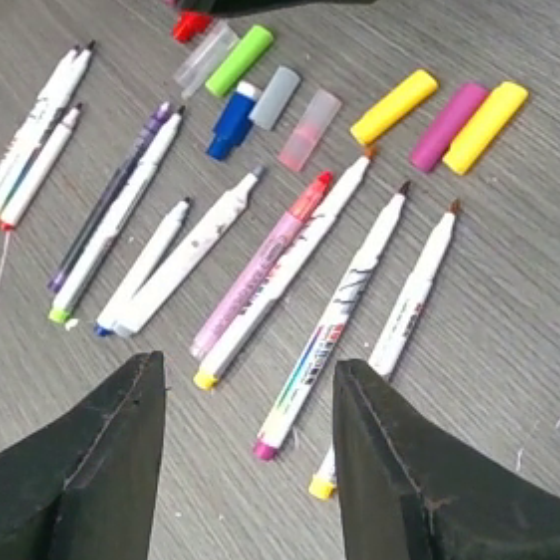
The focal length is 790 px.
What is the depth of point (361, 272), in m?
0.335
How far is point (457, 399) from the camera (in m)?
0.309
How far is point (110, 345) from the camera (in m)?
0.408
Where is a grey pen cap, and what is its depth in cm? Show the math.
Pixel: (283, 82)
Endpoints: (258, 127), (291, 69)
Size in the image = √((291 - 258)² + (127 - 69)²) = 67 px
Real size ≈ 3.2 cm
Distance = focal length × real size / size in the image = 790 × 3.2 / 67 = 37.7 cm
